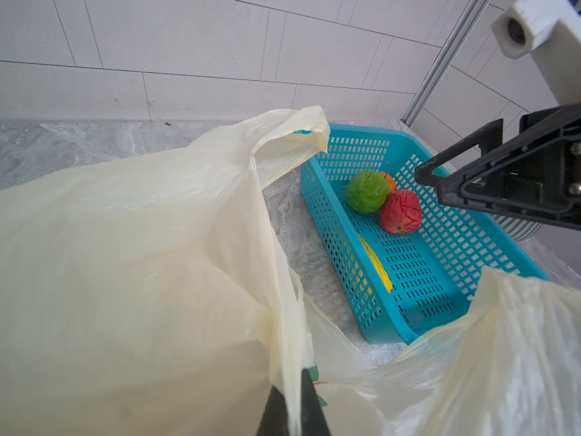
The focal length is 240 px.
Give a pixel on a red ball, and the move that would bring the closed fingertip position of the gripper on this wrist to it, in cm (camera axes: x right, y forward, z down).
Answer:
[401, 211], offset (20.8, 36.5, -6.4)

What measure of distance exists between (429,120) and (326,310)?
0.797m

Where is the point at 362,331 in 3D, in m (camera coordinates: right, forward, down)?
(0.099, 0.330, 0.148)

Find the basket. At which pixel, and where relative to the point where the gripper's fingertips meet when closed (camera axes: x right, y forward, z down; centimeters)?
[328,226], offset (6.0, 29.0, -4.1)

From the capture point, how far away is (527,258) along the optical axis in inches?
13.75

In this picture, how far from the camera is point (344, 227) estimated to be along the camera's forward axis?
316 mm

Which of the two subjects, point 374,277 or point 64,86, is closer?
point 374,277

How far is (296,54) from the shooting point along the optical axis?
0.568 metres

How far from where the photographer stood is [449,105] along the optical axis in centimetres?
79.5

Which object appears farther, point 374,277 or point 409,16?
point 409,16

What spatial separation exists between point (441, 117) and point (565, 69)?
760mm

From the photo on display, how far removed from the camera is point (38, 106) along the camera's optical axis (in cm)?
43.4

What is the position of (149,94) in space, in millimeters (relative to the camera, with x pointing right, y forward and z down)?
(-282, 499, -230)

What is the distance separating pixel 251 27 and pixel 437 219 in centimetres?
50.8

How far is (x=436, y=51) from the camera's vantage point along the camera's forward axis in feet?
2.385

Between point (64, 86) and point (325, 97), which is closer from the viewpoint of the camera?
point (64, 86)

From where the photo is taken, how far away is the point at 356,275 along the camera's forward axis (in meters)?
0.315

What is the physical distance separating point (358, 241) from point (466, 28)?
0.765 m

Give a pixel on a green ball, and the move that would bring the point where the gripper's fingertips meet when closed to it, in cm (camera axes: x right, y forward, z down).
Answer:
[368, 191], offset (15.3, 38.7, -10.1)

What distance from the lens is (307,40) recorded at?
1.836 feet
